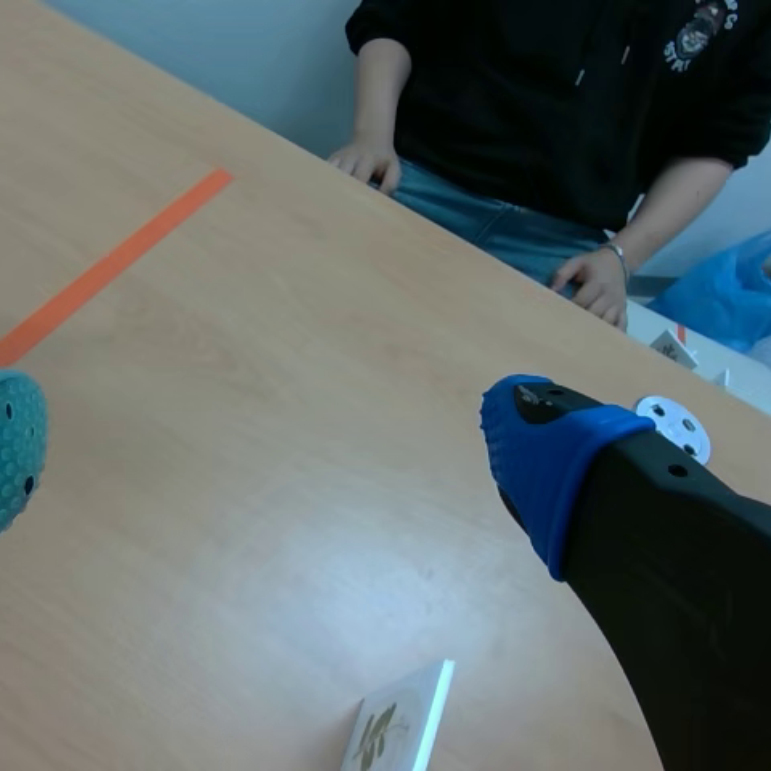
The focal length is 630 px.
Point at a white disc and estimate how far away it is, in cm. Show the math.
Pixel: (677, 424)
Edges: (643, 398), (710, 449)
Span in the image = sqrt((710 - 643)^2 + (449 - 398)^2) = 84 px
Real span: about 7.6 cm
Distance = focal length * real span / span in the image = 630 * 7.6 / 84 = 57.0 cm
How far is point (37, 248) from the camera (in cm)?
48.2
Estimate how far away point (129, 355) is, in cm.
44.8
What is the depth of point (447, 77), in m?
0.819
